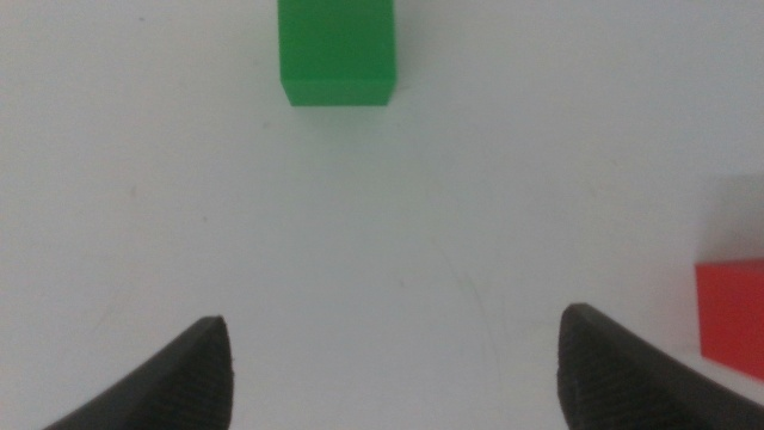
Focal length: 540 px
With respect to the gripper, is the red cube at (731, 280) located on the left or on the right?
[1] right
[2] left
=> 1
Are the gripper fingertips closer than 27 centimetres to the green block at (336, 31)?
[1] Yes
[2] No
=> 1
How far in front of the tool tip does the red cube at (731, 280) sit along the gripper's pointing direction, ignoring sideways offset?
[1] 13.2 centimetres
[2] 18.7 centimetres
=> 1
